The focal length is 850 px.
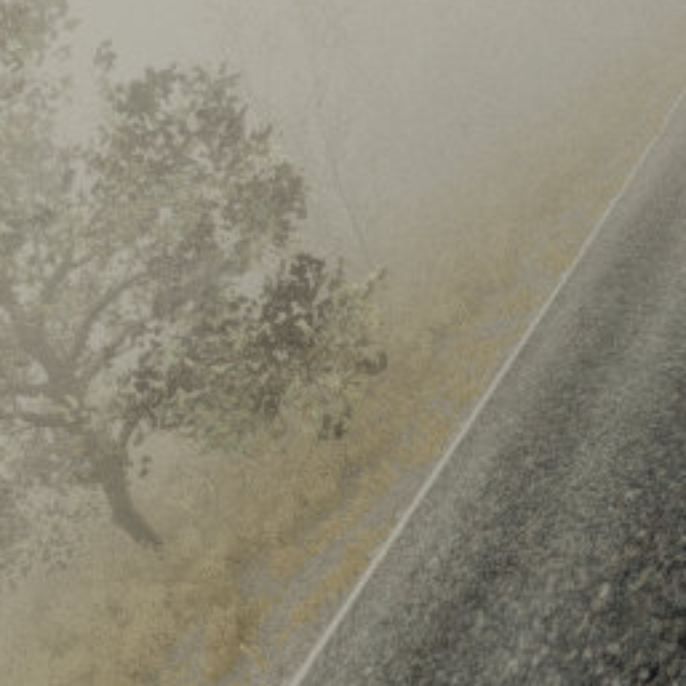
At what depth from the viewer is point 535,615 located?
6450 mm

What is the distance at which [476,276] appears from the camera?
17.1 meters

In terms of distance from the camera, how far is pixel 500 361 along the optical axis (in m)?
12.6

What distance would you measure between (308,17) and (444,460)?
21319 mm

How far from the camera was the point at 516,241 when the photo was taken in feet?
60.4

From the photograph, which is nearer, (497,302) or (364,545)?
(364,545)

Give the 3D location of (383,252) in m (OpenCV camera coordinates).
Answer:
(1.48, -3.50, 31.11)

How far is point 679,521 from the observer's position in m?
6.22

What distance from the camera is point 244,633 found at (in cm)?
989

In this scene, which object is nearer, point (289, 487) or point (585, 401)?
point (585, 401)

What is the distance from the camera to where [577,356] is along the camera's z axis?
10.2m

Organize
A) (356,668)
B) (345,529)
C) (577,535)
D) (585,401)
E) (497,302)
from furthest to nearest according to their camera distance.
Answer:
(497,302) → (345,529) → (585,401) → (356,668) → (577,535)

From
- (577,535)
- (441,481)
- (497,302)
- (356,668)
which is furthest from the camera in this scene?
(497,302)

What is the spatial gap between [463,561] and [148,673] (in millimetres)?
5201

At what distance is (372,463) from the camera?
489 inches

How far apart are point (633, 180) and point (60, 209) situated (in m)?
11.6

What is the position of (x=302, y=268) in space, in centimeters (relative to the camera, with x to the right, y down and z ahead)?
(-53, -107, 1143)

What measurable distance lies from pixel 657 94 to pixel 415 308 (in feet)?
40.4

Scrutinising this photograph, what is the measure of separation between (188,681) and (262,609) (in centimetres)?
104

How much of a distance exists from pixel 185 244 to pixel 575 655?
9.18 meters

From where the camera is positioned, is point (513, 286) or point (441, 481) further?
point (513, 286)

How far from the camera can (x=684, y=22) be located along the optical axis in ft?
112
